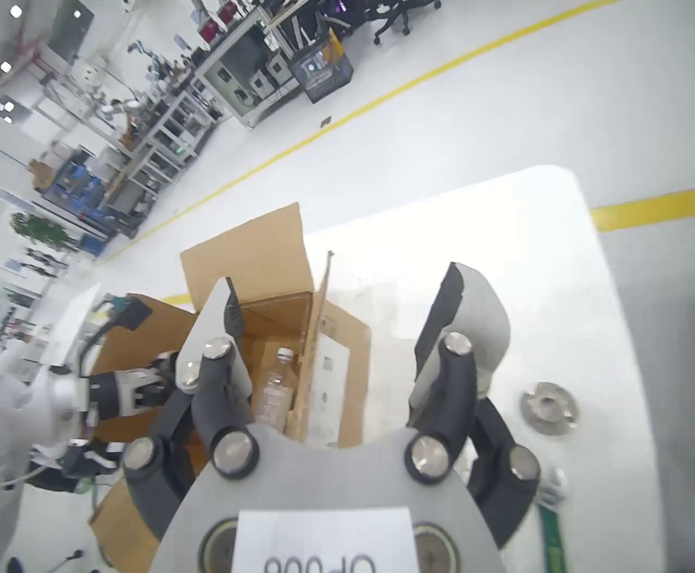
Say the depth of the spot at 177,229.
Somewhere near 3.29 metres.
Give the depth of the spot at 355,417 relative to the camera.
It's roughly 0.37 metres from the lens.
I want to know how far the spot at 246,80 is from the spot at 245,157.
Roughly 0.96 metres.
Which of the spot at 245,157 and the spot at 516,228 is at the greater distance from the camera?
Probably the spot at 245,157.
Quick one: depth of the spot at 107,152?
About 4.43 metres.
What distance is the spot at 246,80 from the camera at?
Roughly 3.05 metres.
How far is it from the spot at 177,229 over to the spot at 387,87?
Around 2.92 metres, point to point.
